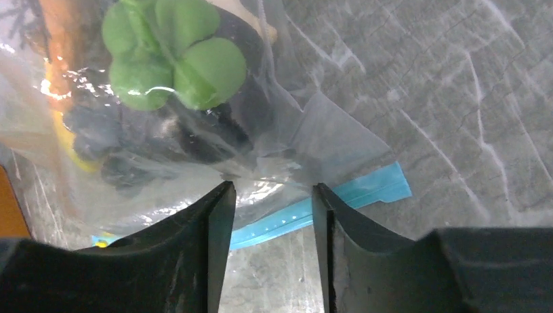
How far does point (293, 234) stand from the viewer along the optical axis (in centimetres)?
16.6

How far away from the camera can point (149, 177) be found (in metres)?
0.194

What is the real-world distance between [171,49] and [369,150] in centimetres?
9.5

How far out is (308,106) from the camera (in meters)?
0.150

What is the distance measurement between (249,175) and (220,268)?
50mm

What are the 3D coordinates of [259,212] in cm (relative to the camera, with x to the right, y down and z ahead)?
(-1.0, 3.2, 17.0)

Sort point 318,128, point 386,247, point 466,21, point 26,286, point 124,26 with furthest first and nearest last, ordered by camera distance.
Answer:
point 318,128, point 466,21, point 124,26, point 386,247, point 26,286

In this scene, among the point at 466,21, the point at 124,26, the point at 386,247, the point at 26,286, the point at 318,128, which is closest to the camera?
the point at 26,286

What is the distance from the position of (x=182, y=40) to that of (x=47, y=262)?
0.235ft

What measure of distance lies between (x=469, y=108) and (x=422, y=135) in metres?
0.021

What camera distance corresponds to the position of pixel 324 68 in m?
0.147

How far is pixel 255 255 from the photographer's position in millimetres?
182

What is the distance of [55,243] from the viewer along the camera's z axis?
1.055ft

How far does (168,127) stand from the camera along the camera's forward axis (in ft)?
0.348

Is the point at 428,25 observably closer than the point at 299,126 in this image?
Yes

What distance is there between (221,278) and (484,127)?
124mm

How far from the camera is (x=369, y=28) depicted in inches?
5.29

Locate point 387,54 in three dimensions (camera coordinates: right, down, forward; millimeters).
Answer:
(51, -46, 132)

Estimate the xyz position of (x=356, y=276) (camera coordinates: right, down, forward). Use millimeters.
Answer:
(17, 26, 64)

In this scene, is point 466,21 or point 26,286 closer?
point 26,286

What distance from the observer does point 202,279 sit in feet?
0.312

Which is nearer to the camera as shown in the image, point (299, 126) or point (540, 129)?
point (540, 129)

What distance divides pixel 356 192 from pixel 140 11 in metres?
0.114
